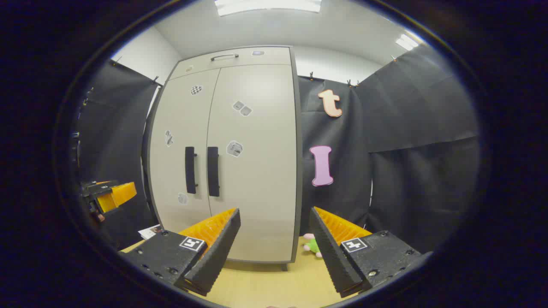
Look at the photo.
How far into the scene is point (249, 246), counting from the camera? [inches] 13.8 in.
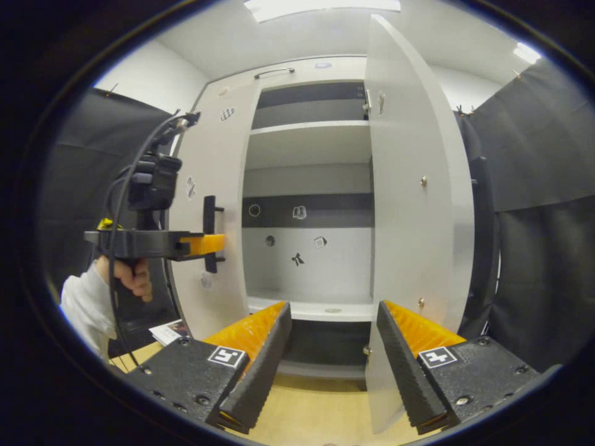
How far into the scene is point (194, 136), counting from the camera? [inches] 16.3 in.
